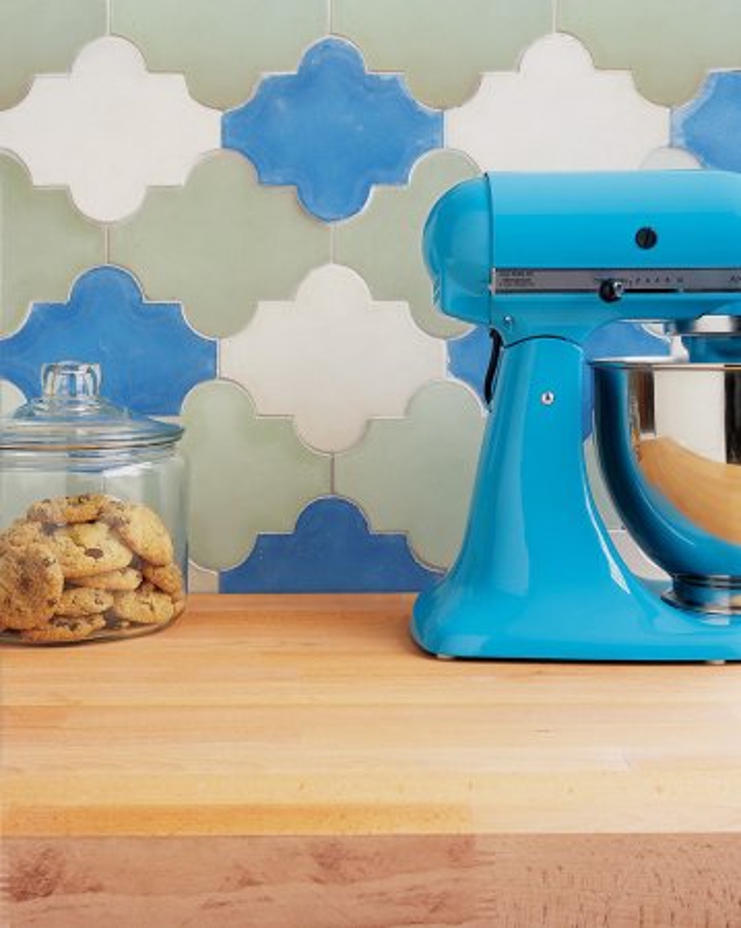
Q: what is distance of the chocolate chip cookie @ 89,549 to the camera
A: It's about 135.6 centimetres away.
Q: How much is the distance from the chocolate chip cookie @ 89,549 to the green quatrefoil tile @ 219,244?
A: ~31.7 centimetres
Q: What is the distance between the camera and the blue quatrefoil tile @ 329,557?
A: I'd estimate 156.8 centimetres.
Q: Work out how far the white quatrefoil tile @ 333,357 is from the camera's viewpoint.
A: About 155.2 centimetres.
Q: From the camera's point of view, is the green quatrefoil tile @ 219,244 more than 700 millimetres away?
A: Yep.
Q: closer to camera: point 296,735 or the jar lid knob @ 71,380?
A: That's point 296,735.
